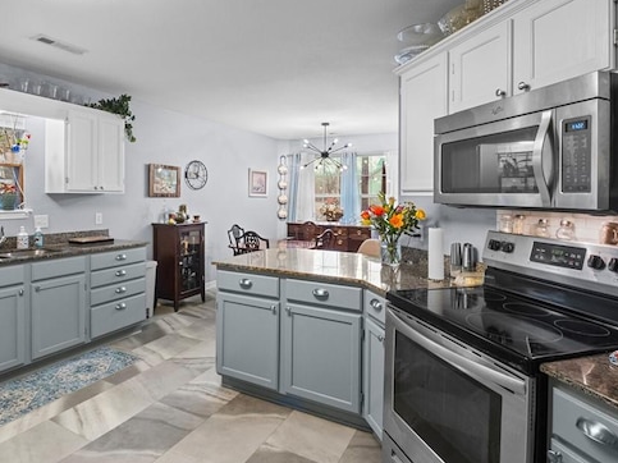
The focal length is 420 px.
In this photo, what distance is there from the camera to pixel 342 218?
7875mm

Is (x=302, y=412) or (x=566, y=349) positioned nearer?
(x=566, y=349)

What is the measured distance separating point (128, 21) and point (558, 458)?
3.16 meters

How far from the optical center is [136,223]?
197 inches

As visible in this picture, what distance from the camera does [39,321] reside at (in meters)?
3.23

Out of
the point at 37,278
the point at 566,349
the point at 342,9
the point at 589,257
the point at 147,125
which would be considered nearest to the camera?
the point at 566,349

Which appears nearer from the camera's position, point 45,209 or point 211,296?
point 45,209

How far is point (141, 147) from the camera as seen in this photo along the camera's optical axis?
503cm

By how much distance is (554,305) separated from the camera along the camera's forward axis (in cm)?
178

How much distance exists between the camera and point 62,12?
2.55 metres

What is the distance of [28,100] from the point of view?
136 inches

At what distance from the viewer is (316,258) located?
10.2 feet

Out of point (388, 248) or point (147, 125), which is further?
point (147, 125)

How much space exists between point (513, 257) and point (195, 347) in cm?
290

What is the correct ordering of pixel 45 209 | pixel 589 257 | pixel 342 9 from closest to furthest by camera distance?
pixel 589 257
pixel 342 9
pixel 45 209

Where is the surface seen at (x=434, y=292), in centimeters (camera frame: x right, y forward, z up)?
(60, 204, -29)

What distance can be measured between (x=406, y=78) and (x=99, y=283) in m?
3.16

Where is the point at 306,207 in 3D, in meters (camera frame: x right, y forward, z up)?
(-0.07, 8.26, 0.47)

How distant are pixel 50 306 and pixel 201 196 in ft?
10.1

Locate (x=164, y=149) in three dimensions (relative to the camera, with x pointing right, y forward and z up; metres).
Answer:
(-1.92, 5.39, 1.10)

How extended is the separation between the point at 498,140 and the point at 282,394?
2002mm

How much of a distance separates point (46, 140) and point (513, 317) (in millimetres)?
4181

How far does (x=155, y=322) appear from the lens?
456 cm
